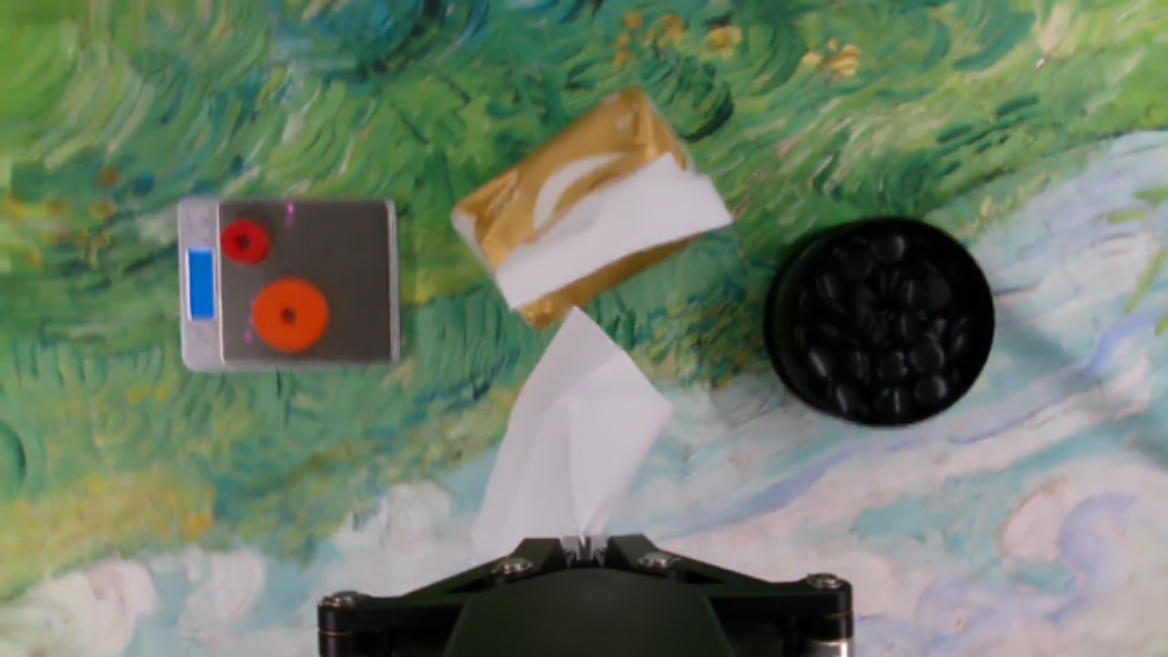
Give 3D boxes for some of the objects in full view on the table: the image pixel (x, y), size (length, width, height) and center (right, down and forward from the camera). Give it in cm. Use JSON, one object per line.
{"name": "silver digital scale", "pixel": [267, 283], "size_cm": [12.9, 10.3, 2.3], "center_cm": [-18.1, -2.7, 50.8]}

